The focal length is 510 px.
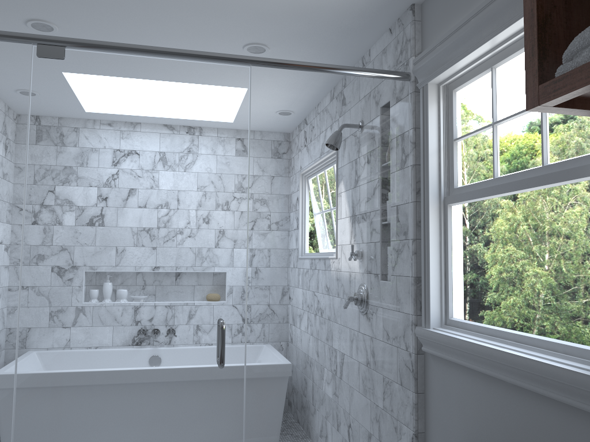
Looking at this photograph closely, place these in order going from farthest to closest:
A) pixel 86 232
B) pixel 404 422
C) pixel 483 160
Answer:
pixel 483 160 → pixel 86 232 → pixel 404 422

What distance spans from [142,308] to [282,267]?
1796mm

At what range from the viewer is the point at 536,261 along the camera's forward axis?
1228 cm

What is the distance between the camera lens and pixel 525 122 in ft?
43.5

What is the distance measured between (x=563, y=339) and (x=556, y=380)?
38.8ft

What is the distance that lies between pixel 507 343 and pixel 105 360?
4.74m

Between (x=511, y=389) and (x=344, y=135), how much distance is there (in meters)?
5.12

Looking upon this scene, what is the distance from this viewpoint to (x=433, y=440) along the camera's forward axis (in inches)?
81.3

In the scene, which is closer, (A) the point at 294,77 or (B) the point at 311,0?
(B) the point at 311,0

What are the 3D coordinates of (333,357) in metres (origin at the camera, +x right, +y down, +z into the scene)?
(0.39, 1.38, 5.19)

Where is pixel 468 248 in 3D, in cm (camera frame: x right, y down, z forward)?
(447, 72, 1314)

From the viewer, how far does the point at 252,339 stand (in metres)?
6.01

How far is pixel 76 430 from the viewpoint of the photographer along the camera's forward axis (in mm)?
4498

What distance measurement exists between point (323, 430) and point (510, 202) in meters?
9.77

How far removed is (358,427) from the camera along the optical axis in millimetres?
4649

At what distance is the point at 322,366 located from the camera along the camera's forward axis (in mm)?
5296

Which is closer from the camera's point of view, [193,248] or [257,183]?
[193,248]

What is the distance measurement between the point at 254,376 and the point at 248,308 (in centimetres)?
118

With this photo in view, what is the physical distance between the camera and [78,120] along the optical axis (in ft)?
22.2

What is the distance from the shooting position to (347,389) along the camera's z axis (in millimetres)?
4887

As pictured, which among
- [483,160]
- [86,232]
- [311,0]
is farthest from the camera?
[483,160]

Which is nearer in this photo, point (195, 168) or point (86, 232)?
point (86, 232)

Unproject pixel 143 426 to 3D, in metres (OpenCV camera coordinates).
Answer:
(-1.37, 1.86, 4.60)
